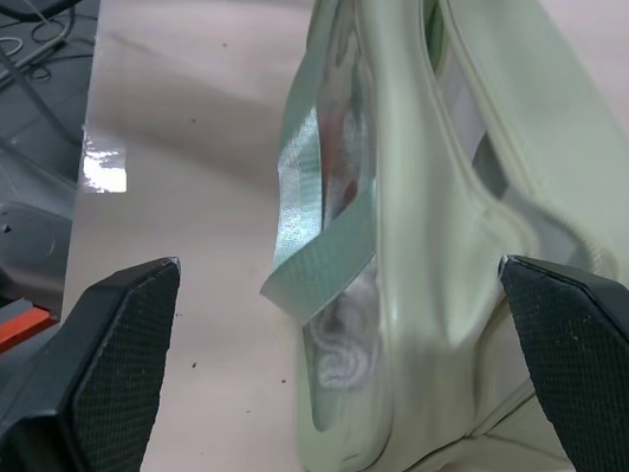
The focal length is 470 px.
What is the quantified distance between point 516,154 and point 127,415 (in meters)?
0.112

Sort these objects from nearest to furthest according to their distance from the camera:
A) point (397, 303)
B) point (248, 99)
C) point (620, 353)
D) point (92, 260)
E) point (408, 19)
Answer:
point (620, 353) < point (397, 303) < point (408, 19) < point (92, 260) < point (248, 99)

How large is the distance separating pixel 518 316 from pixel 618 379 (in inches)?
1.10

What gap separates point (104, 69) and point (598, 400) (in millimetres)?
393

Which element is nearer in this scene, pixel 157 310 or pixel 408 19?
pixel 157 310

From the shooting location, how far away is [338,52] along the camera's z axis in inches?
8.05

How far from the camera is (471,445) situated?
129mm

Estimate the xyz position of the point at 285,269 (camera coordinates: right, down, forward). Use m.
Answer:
(-0.011, 0.012, 0.176)

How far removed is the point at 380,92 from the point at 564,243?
6.2cm

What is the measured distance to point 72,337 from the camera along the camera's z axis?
0.210 feet

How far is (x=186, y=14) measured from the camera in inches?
16.27

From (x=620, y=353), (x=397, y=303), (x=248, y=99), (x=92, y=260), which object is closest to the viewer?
(x=620, y=353)

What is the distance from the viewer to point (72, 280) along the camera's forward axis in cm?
26.2

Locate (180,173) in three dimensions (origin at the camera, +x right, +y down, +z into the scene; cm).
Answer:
(-9.1, -4.3, 31.3)

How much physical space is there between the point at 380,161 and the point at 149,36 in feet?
1.128

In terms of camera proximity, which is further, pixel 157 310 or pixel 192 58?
pixel 192 58

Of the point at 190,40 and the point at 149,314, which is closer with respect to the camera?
the point at 149,314

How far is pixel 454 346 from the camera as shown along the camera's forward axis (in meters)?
0.100

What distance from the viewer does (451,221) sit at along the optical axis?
113 millimetres

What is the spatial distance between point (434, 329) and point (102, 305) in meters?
0.065

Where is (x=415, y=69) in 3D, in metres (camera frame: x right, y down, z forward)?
(0.029, -0.048, 0.133)

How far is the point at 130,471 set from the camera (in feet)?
0.233

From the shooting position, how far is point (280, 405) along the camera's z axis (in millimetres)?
236
